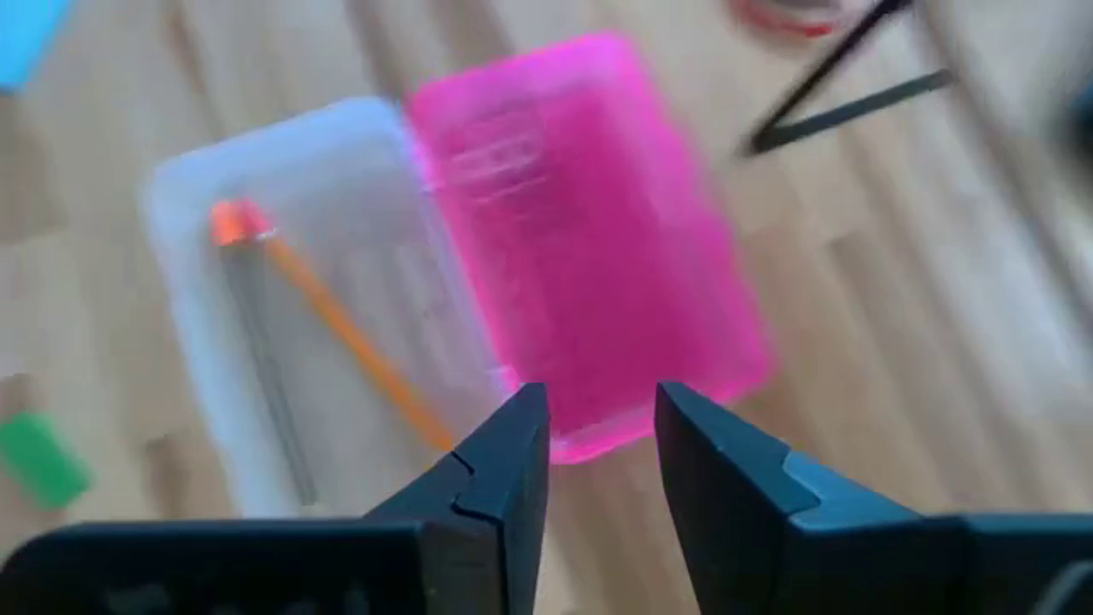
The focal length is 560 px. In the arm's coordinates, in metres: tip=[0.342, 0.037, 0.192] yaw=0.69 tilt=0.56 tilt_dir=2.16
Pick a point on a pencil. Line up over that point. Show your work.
Pencil: pixel (378, 368)
Where the gripper would land: (553, 415)
Offset right in the picture ≈ -0.097 m
Offset up in the picture ≈ 0.026 m
Picture right, in the arm's axes = (cos(yaw), sin(yaw)) = (cos(0.69), sin(0.69)) = (0.771, 0.637)
Picture up, in the arm's axes = (-sin(yaw), cos(yaw)) = (-0.637, 0.771)
Move = offset right × picture right + offset up × picture up = -0.097 × (0.771, 0.637) + 0.026 × (-0.637, 0.771) = (-0.091, -0.042) m
Target = tip + move = (0.342, 0.037) + (-0.091, -0.042) = (0.251, -0.005) m
Length of the move = √((-0.091)² + (-0.042)²) = 0.100 m
Lined up already (within 0.02 m)? 0.100 ≥ 0.02, so no
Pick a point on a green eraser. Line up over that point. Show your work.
Green eraser: pixel (46, 470)
Where the gripper would land: (553, 415)
Offset right in the picture ≈ -0.257 m
Offset up in the picture ≈ -0.027 m
Picture right, in the arm's axes = (cos(yaw), sin(yaw)) = (cos(0.69), sin(0.69)) = (0.771, 0.637)
Picture up, in the arm's axes = (-sin(yaw), cos(yaw)) = (-0.637, 0.771)
Move = offset right × picture right + offset up × picture up = -0.257 × (0.771, 0.637) + (-0.027) × (-0.637, 0.771) = (-0.181, -0.185) m
Target = tip + move = (0.342, 0.037) + (-0.181, -0.185) = (0.161, -0.148) m
Length of the move = √((-0.181)² + (-0.185)²) = 0.259 m
Lined up already (within 0.02 m)? 0.259 ≥ 0.02, so no
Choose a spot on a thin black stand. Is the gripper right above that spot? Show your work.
Thin black stand: pixel (772, 142)
Where the gripper would land: (553, 415)
Offset right in the picture ≈ 0.139 m
Offset up in the picture ≈ 0.170 m
Picture right, in the arm's axes = (cos(yaw), sin(yaw)) = (cos(0.69), sin(0.69)) = (0.771, 0.637)
Picture up, in the arm's axes = (-sin(yaw), cos(yaw)) = (-0.637, 0.771)
Move = offset right × picture right + offset up × picture up = 0.139 × (0.771, 0.637) + 0.170 × (-0.637, 0.771) = (-0.001, 0.220) m
Target = tip + move = (0.342, 0.037) + (-0.001, 0.220) = (0.341, 0.257) m
Length of the move = √((-0.001)² + 0.220²) = 0.220 m
Lined up (within 0.02 m)? 0.220 ≥ 0.02, so no
